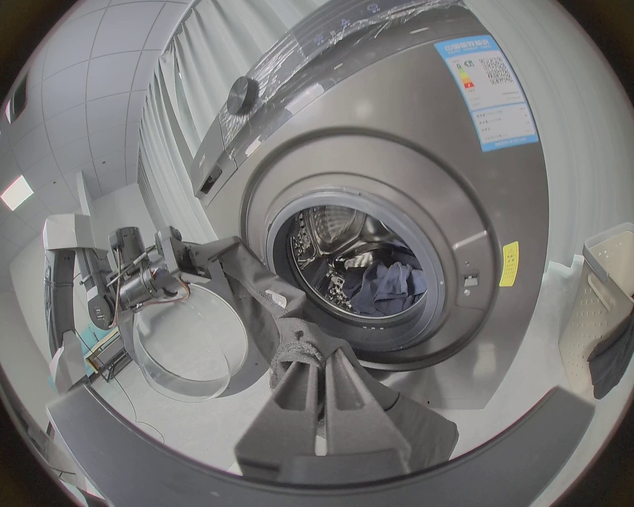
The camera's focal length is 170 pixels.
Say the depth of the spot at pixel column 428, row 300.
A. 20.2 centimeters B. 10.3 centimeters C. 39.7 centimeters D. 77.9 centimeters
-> A.
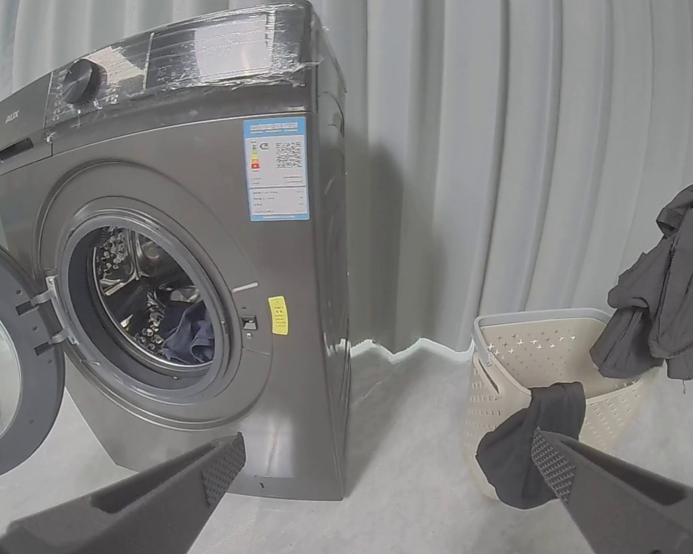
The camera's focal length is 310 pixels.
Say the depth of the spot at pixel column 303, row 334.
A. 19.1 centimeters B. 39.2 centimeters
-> B.
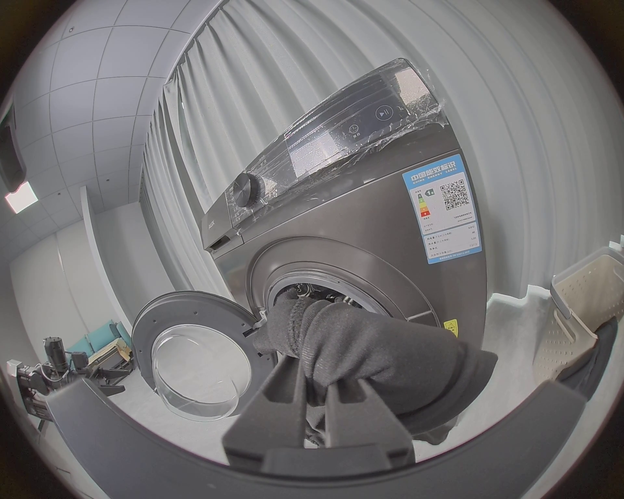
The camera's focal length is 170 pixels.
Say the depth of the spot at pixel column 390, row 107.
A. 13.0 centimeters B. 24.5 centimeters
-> A.
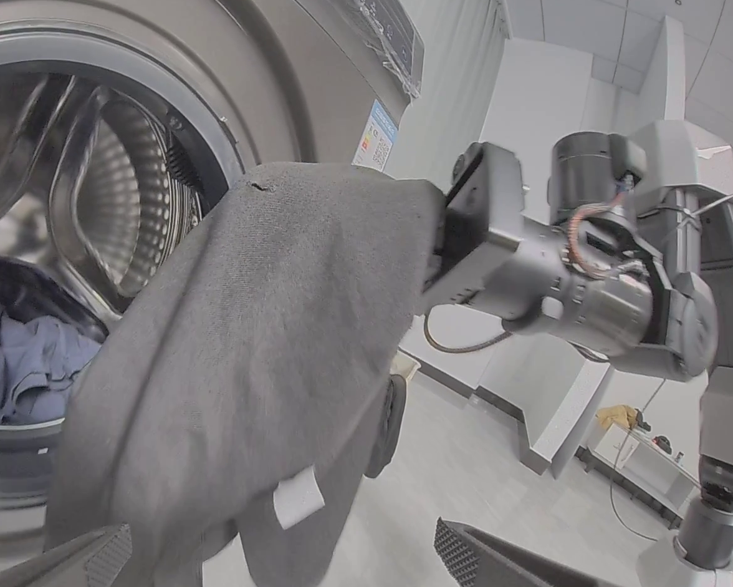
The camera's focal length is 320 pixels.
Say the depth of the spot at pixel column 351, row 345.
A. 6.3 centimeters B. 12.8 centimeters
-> B.
